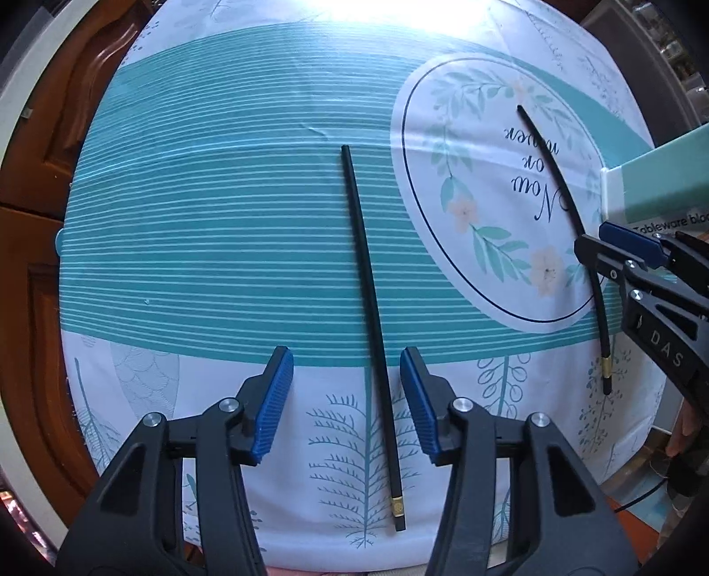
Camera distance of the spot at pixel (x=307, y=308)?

12.8 centimetres

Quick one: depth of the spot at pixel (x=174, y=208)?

12.6 centimetres

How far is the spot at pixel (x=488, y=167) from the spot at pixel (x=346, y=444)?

17.4 centimetres

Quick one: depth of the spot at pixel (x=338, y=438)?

12.7 centimetres

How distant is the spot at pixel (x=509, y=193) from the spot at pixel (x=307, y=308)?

13.0 centimetres

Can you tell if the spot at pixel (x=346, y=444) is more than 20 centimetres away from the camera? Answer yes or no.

no

